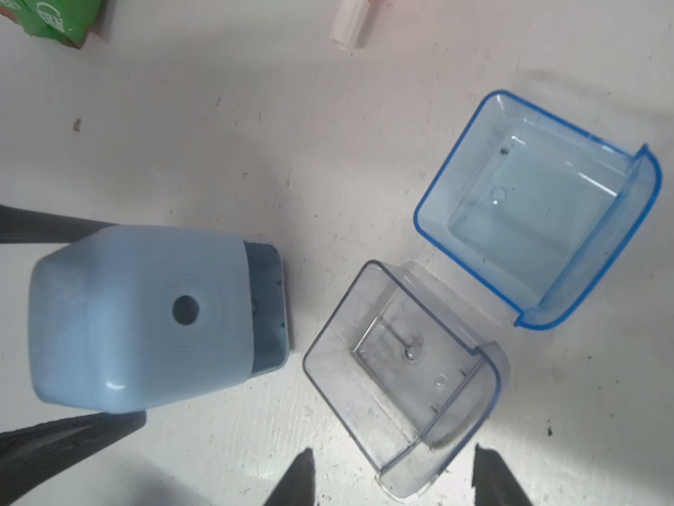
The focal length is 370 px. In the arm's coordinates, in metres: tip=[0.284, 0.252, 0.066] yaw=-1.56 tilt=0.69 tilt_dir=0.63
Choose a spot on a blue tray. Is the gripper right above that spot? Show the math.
Blue tray: at (537, 210)
Going straight down, the gripper lands at: (441, 402)
Gap right in the picture ≈ 0.036 m
Gap up in the picture ≈ 0.067 m
Picture right, in the arm's axes = (cos(yaw), sin(yaw)) = (cos(-1.56), sin(-1.56)) = (0.011, -1.000)
Picture up, in the arm's axes = (-sin(yaw), cos(yaw)) = (1.000, 0.011)
Move = gap right · picture right + gap up · picture up = 0.036 · (0.011, -1.000) + 0.067 · (1.000, 0.011) = (0.067, -0.035) m
New position = tip + move = (0.284, 0.252) + (0.067, -0.035) = (0.351, 0.217) m
Length of the move = √(0.067² + (-0.035)²) = 0.076 m
Lined up (within 0.02 m)? 0.076 ≥ 0.02, so no
